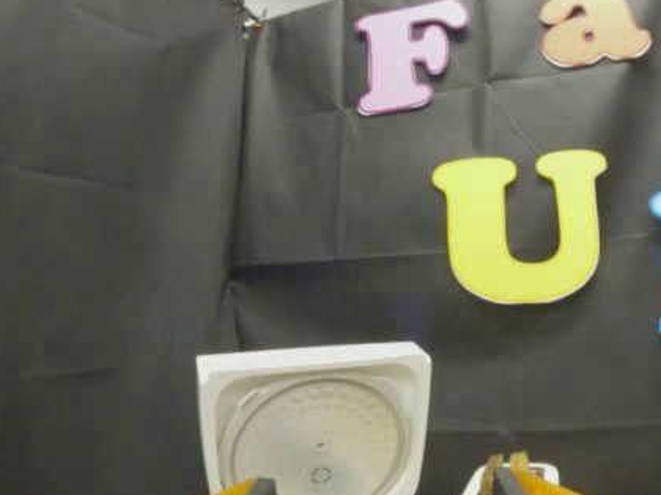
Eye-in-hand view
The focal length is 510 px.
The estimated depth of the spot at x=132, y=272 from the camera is 1015 millimetres.
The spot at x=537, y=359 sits 889 millimetres from the camera.
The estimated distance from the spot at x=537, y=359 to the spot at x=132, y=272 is 852 millimetres.
